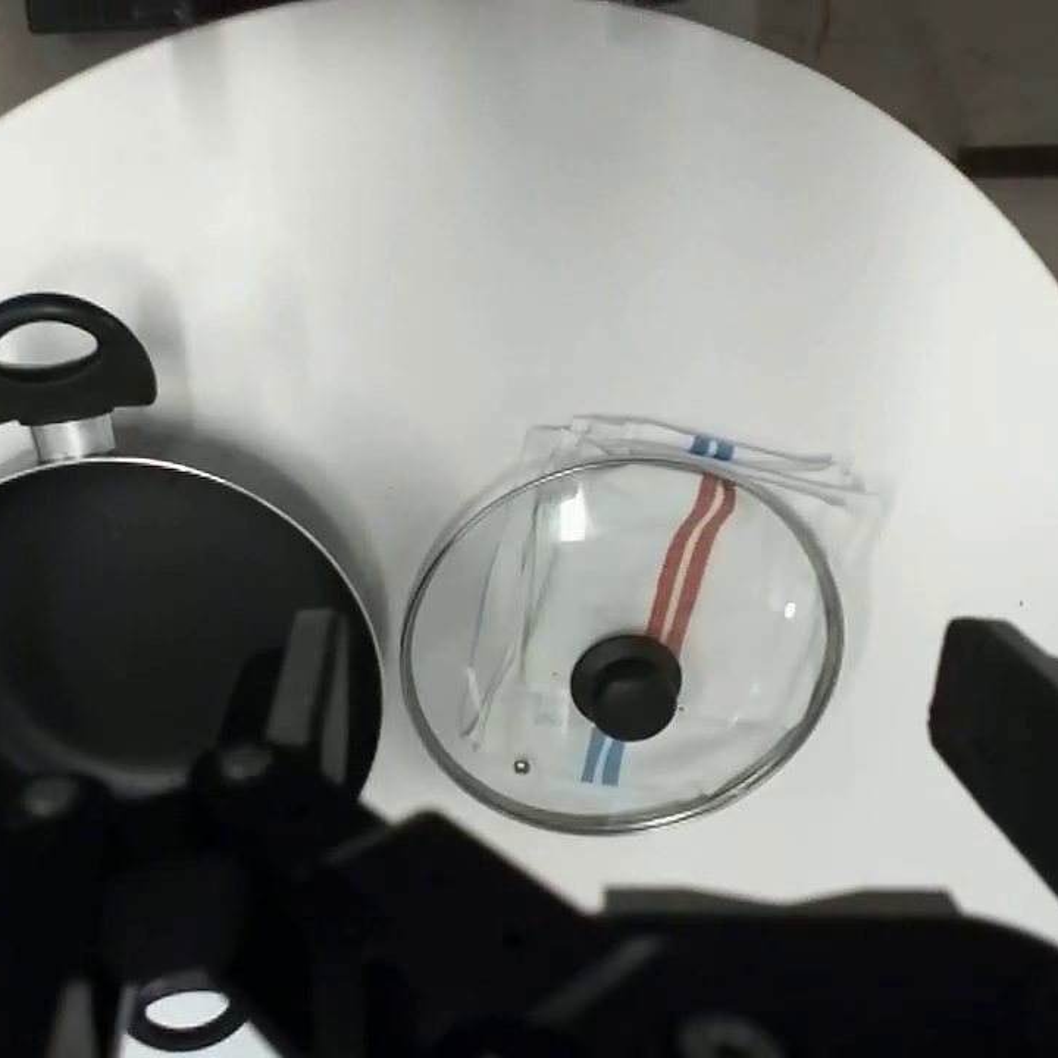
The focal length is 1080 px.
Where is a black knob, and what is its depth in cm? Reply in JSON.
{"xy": [635, 697], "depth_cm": 58.1}
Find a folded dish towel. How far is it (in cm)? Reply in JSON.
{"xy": [772, 460], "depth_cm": 60.8}
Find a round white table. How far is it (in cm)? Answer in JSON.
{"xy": [522, 219], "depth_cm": 55.7}
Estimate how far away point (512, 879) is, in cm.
9.1
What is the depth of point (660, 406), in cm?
59.5
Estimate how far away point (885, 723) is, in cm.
66.9
